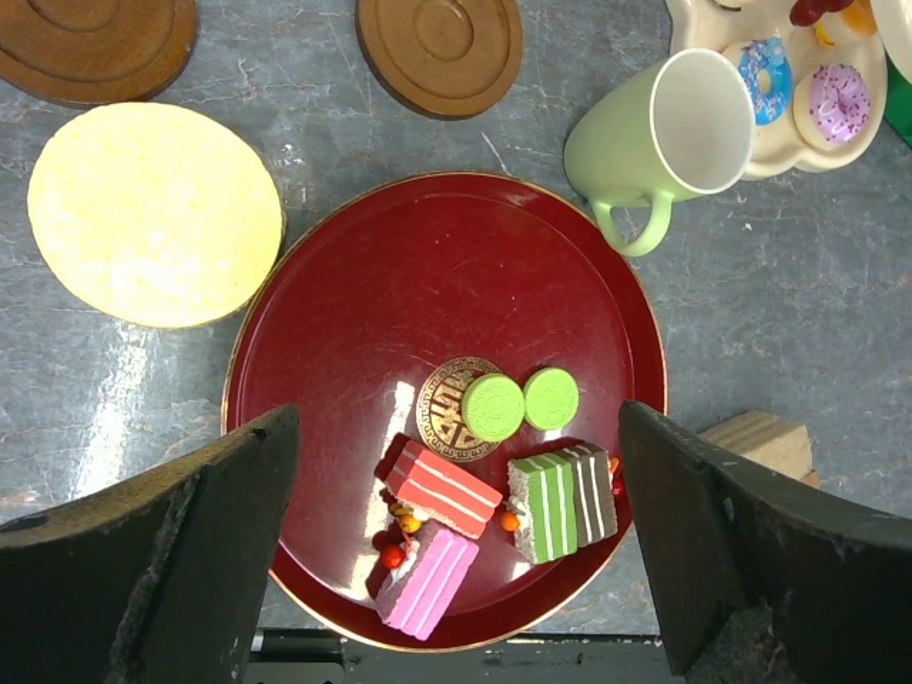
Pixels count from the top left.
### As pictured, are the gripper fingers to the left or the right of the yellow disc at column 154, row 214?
right

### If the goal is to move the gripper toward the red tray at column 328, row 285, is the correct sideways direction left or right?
left

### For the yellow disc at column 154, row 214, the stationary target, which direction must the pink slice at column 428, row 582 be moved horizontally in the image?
left

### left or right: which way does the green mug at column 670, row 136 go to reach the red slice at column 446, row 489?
left

